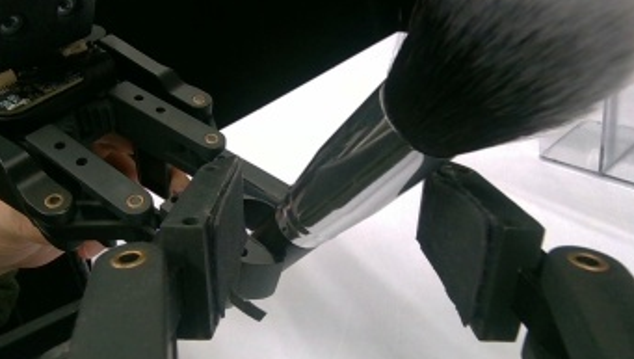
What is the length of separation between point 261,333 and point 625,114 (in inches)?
9.55

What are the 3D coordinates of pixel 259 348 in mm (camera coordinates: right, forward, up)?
(-34, 235, -99)

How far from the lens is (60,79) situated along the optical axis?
13.1cm

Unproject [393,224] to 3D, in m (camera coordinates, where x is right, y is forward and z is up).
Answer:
(0.053, 0.286, -0.031)

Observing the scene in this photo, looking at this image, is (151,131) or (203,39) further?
(203,39)

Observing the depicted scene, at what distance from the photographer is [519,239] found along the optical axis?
64 millimetres

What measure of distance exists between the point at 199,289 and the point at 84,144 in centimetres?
10.9

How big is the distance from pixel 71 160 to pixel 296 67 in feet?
3.733

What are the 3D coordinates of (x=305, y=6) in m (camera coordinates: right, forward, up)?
(-0.033, 1.162, 0.498)

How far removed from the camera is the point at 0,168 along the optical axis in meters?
0.109

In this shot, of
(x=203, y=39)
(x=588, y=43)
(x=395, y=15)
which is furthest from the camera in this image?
(x=395, y=15)

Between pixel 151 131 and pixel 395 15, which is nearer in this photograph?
pixel 151 131

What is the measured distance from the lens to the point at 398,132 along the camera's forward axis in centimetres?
6.9

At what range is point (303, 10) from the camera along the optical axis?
45.74 inches

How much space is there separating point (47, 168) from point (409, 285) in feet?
0.637

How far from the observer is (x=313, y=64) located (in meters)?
1.239

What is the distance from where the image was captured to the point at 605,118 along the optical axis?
238 millimetres

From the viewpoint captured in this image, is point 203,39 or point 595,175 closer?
point 595,175

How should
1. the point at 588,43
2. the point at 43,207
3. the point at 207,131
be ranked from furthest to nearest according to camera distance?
the point at 207,131 → the point at 43,207 → the point at 588,43

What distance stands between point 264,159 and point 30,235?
280mm

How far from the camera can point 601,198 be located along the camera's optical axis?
25.0 cm

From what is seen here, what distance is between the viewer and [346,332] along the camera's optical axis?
0.228m

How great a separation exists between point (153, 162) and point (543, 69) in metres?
0.147
